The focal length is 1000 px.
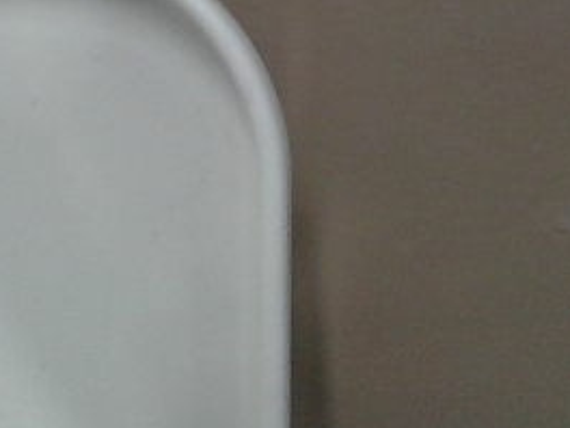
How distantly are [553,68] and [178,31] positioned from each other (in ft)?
0.26

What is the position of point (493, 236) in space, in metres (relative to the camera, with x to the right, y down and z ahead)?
(0.045, 0.005, 0.226)

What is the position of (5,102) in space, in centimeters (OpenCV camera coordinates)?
(-5.5, -2.2, 19.2)

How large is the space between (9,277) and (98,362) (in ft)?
0.08

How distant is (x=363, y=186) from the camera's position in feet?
0.75

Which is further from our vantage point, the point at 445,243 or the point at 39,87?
the point at 445,243

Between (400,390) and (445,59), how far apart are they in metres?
0.08

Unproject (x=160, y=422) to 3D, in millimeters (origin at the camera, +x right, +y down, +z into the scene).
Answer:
(-24, 40, 195)

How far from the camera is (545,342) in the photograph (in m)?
0.23

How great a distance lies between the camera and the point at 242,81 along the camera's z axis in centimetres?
19.7

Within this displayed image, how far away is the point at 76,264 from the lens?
193 mm

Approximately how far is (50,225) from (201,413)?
0.05m

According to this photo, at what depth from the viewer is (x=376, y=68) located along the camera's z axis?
0.726 feet

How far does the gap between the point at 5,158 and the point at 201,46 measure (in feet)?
0.15

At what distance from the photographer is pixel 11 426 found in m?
0.20

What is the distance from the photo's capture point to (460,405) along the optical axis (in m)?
0.24

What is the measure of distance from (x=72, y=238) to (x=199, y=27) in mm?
48

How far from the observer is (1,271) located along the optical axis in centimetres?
19.3

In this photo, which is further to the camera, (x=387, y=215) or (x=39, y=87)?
(x=387, y=215)

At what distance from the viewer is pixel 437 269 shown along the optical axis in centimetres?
23.1
